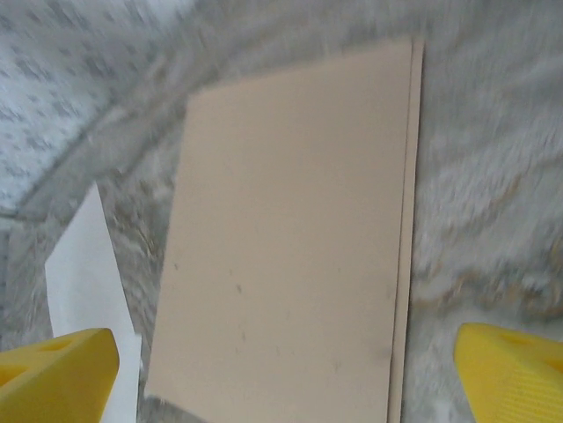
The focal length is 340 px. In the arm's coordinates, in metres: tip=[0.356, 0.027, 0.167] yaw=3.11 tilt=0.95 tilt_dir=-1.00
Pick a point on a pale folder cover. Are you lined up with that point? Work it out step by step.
Pale folder cover: at (274, 330)
Where the gripper would land, going straight down: (437, 323)
Offset right in the picture: about -0.124 m
Offset up in the picture: about -0.005 m
Picture right, in the arm's axes = (cos(yaw), sin(yaw)) = (cos(3.11), sin(3.11)) = (-1.000, 0.032)
Picture up, in the arm's axes = (-sin(yaw), cos(yaw)) = (-0.032, -1.000)
Move = offset right * picture right + offset up * picture up = -0.124 * (-1.000, 0.032) + (-0.005) * (-0.032, -1.000) = (0.124, 0.001) m
Goal = tip + move = (0.356, 0.027) + (0.124, 0.001) = (0.480, 0.028) m
Distance to move = sqrt(0.124^2 + 0.001^2) = 0.124 m
Lined up (within 0.02 m)? 0.124 >= 0.02, so no
